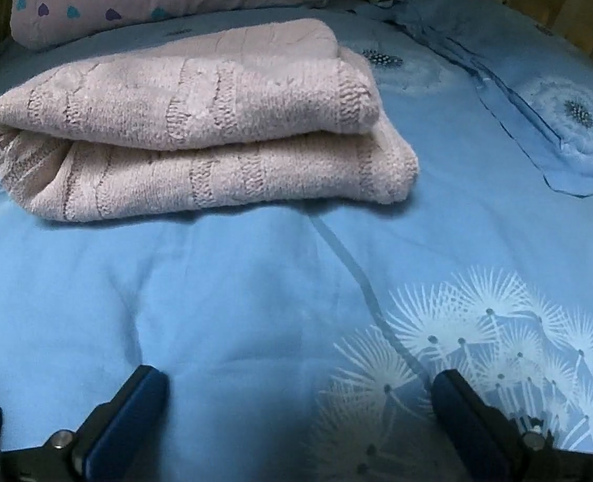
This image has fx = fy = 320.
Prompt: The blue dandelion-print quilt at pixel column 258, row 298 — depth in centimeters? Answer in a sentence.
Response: Relative to the camera, the blue dandelion-print quilt at pixel column 258, row 298 sits at a depth of 12.2 centimetres.

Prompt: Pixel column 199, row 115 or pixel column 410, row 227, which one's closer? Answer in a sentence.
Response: In the depth comparison of pixel column 410, row 227 and pixel column 199, row 115, the closer one is pixel column 199, row 115.

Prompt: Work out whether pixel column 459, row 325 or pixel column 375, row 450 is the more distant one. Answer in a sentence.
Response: Between pixel column 459, row 325 and pixel column 375, row 450, the object deeper in the scene is pixel column 459, row 325.

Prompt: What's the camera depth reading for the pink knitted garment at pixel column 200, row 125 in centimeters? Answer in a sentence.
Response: Looking through the camera, the pink knitted garment at pixel column 200, row 125 is about 12.7 centimetres away.

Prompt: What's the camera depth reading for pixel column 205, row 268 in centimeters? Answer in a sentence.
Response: Along the camera's viewing axis, pixel column 205, row 268 is 13.2 centimetres out.

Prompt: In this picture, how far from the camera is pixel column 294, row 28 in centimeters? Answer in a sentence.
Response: Measured from the camera, pixel column 294, row 28 is 23.2 centimetres away.

